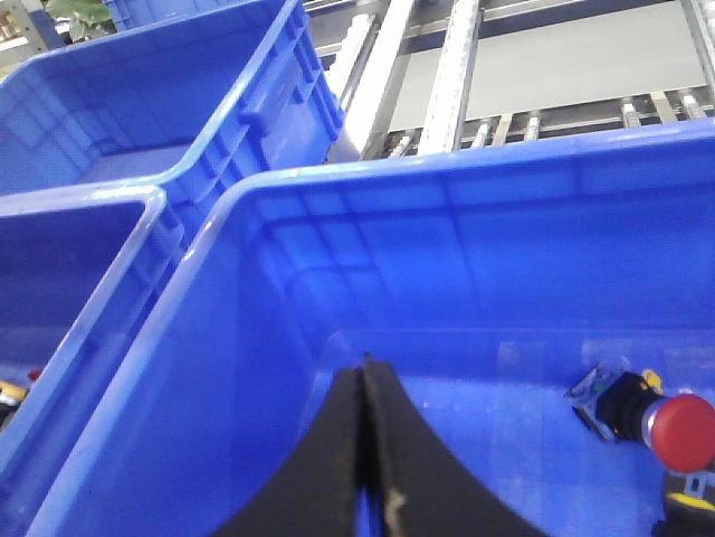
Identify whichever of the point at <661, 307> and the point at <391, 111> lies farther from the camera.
the point at <391, 111>
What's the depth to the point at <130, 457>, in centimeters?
26.1 centimeters
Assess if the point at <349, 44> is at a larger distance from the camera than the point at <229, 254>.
yes
